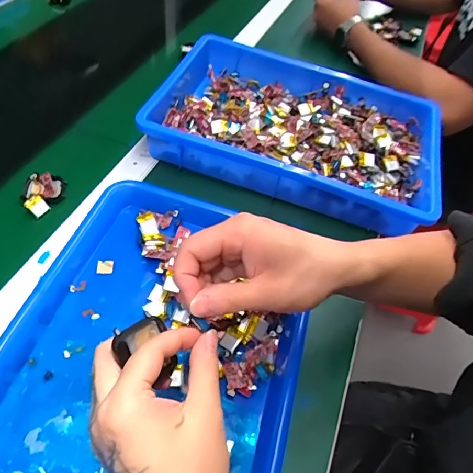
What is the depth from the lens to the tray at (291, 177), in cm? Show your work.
Edges: (140, 108), (441, 204)
Actual size across the line of sight ≈ 44.4 cm
Size in the image = √((441 − 140)² + (204 − 108)²) = 316 px
Focal length ≈ 400 px
Distance from the camera = focal length × actual size ÷ size in the image = 400 × 44.4 ÷ 316 = 56.2 cm
